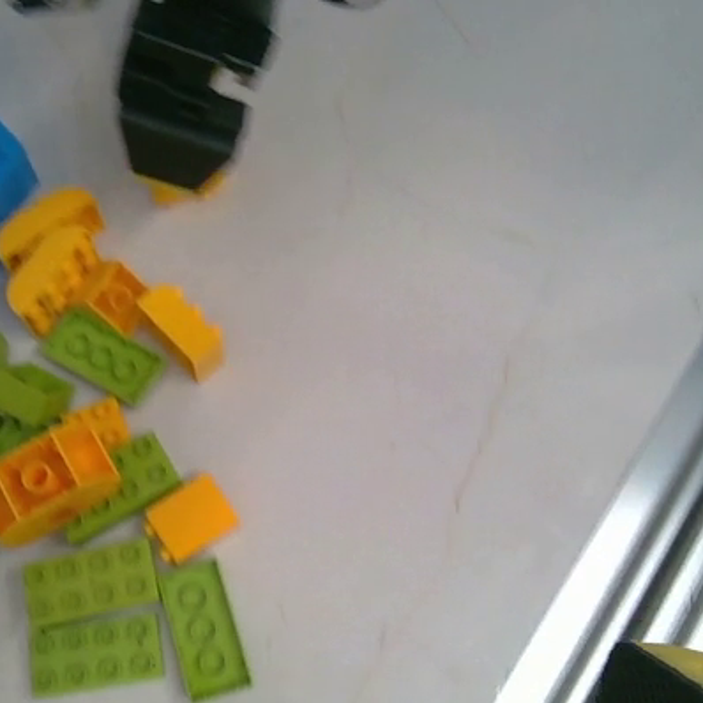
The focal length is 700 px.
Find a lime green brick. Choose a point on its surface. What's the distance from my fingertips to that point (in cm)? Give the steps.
Where the fingertips would meet: pixel (259, 681), depth ≈ 9.4 cm
Lime green brick: pixel (76, 657), depth ≈ 33.7 cm
Forward = object depth − fingertip depth = 33.7 − 9.4 = 24.3 cm
Right of the fingertips ≈ -8.5 cm
Down from the fingertips ≈ 8.0 cm
Distance = √(forward² + right² + down²) = √(24.3² + (-8.5)² + 8.0²) = 27.0 cm
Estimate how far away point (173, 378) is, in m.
0.39
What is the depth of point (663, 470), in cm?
37.1
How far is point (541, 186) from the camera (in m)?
0.43
